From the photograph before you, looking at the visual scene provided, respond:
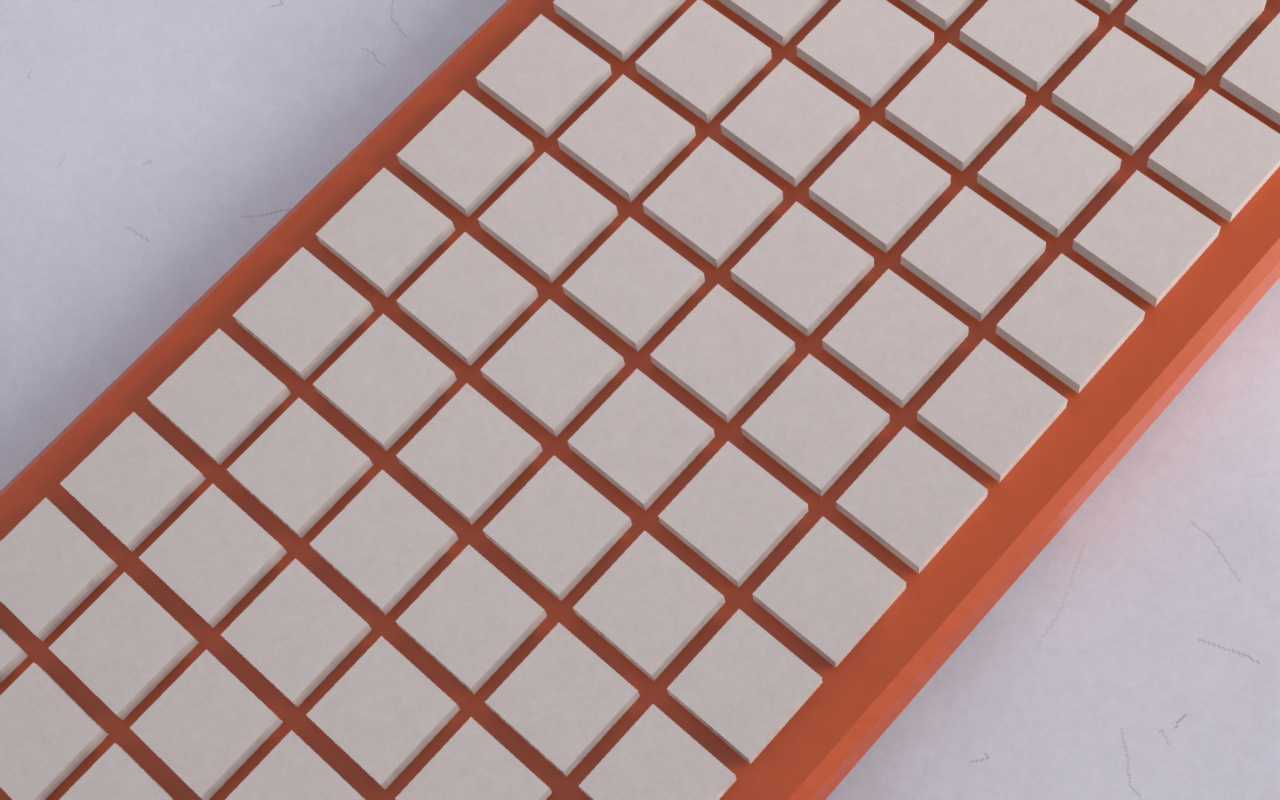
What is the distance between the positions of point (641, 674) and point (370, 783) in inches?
1.69

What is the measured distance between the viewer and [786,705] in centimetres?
30.7

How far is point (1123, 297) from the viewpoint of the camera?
32.6 centimetres

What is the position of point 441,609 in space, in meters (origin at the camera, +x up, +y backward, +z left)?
(-0.031, -0.318, 0.030)

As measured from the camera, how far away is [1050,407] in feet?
1.051

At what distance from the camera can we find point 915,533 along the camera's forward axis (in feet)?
1.033

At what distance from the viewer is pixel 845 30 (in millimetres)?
351

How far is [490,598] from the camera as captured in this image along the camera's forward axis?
1.043 ft

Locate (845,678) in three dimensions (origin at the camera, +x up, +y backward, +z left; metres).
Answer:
(-0.041, -0.310, -0.030)

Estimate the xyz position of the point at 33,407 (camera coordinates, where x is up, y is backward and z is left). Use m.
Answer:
(-0.001, -0.359, 0.103)

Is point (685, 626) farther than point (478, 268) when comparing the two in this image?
No

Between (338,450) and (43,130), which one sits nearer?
(338,450)

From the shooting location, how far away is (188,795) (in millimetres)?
314

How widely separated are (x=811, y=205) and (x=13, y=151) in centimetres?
14.5

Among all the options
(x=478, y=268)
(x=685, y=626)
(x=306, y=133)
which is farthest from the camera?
(x=306, y=133)

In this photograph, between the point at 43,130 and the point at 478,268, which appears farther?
the point at 43,130

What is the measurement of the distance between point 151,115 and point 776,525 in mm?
143

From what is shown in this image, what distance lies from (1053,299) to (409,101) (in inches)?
4.44

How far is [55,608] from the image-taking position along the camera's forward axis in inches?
12.80

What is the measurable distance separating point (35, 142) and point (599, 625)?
0.476ft

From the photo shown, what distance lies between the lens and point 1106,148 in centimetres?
34.0

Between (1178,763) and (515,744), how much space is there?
0.322 ft

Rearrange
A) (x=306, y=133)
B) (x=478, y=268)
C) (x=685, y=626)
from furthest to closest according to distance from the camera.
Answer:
(x=306, y=133), (x=478, y=268), (x=685, y=626)
